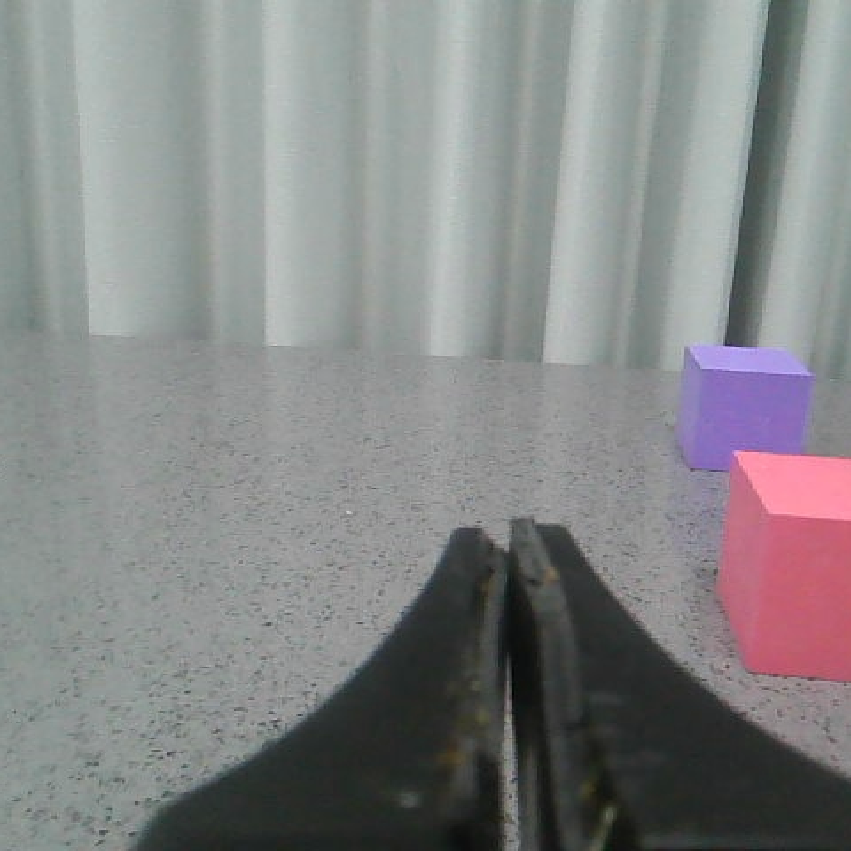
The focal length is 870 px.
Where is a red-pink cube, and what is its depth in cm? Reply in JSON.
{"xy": [835, 550], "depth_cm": 28.9}
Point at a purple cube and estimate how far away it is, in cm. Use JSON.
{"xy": [745, 398], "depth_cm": 47.8}
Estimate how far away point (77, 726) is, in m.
0.258
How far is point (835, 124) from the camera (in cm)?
67.2
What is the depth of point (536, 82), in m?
0.687
